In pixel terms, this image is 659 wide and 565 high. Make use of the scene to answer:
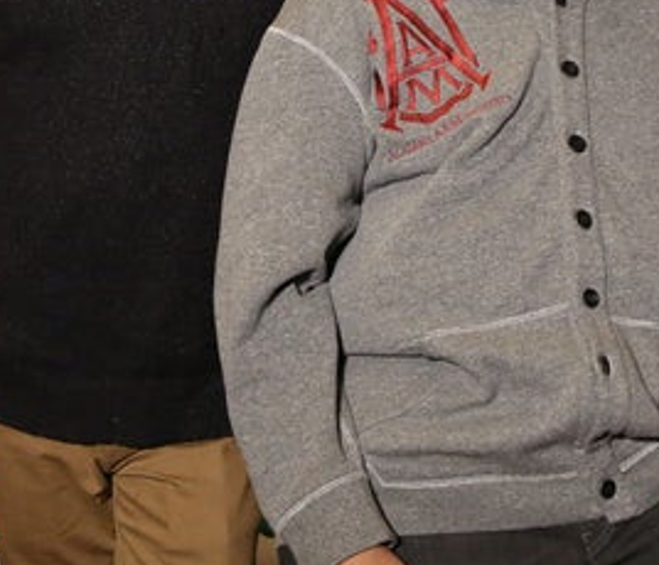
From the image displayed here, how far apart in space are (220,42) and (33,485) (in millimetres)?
611

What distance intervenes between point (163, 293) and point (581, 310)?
544 mm

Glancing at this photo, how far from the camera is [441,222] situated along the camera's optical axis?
2026mm

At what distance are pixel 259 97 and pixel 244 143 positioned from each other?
0.06 meters

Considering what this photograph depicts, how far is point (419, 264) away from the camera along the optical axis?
201 cm

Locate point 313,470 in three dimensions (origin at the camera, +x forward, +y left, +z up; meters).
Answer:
(1.95, 0.02, -0.20)

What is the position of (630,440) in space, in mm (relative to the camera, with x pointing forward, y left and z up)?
(2026, -345, -182)

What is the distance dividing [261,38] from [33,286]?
0.42 metres

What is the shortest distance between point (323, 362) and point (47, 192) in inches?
17.7

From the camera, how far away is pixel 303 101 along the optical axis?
6.65 feet

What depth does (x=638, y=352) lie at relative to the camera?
2.00m

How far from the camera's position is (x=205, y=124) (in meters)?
2.21

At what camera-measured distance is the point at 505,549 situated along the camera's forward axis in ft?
6.52

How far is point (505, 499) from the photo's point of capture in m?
2.00

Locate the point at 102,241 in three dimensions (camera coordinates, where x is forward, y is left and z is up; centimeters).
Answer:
(222, 28, 5)

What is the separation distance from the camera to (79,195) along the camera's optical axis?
86.7 inches

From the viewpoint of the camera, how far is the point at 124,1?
2187 millimetres

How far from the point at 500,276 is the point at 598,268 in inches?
4.4
